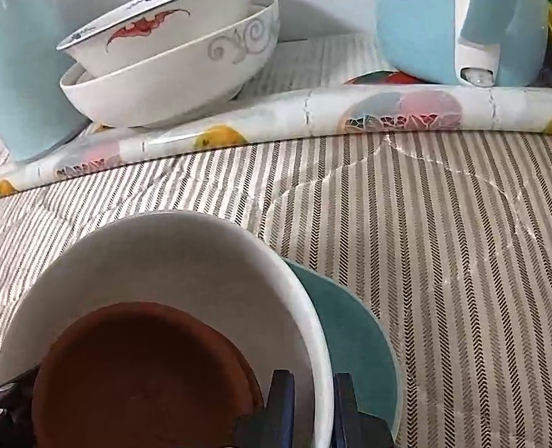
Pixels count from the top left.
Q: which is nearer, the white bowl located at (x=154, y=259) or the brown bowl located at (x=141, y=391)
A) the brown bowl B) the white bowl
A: A
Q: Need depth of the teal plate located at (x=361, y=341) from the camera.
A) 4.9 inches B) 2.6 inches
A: A
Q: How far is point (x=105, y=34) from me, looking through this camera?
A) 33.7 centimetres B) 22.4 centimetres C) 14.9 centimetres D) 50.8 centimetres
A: B
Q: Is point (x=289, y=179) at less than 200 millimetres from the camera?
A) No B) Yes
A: A
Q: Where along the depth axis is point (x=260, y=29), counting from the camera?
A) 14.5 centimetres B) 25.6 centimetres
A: B
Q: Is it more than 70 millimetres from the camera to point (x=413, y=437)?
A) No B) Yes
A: B
